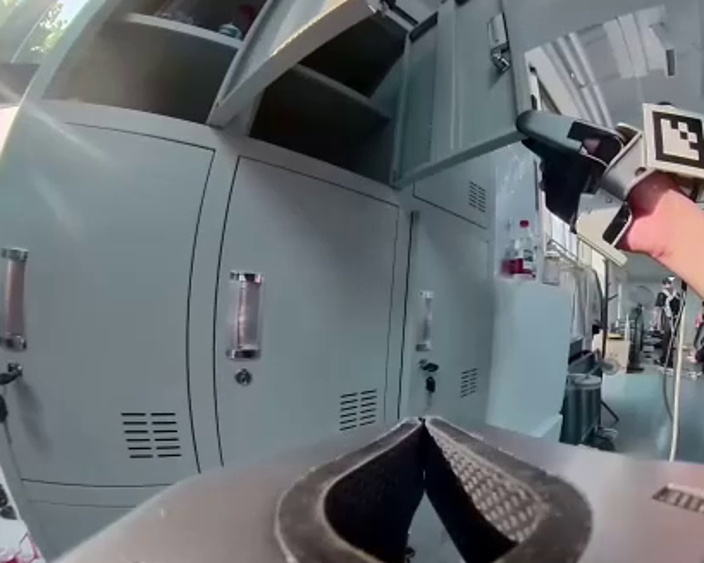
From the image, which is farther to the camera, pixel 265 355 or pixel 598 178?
pixel 265 355

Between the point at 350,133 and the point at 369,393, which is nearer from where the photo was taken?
the point at 369,393

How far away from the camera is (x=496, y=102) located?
28.1 cm

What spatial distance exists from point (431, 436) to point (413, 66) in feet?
2.06

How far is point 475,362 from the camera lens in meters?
0.55

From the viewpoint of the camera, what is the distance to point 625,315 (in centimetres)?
295.5

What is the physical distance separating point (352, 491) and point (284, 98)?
0.59 metres

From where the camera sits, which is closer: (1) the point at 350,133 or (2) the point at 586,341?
(1) the point at 350,133

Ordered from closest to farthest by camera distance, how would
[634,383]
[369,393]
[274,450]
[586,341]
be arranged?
1. [274,450]
2. [369,393]
3. [586,341]
4. [634,383]

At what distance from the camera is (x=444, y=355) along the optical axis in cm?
49.1

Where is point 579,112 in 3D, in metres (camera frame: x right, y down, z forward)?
(3.701, -3.061, 2.958)

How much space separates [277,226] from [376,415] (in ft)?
1.11

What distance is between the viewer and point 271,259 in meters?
0.34

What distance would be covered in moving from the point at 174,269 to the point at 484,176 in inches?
26.24

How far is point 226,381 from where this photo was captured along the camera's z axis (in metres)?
0.31

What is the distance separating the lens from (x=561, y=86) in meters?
2.65

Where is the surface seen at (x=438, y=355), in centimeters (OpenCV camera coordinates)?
(16.6, 14.7, 47.8)

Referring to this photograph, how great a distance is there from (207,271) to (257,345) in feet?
0.36

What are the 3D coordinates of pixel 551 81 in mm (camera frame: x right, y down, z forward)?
(2805, -3152, 2645)

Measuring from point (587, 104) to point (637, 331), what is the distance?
4.10 m

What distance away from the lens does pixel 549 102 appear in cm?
298.6

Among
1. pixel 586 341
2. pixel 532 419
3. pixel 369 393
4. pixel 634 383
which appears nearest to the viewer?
pixel 369 393

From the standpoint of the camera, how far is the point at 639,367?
2450 mm
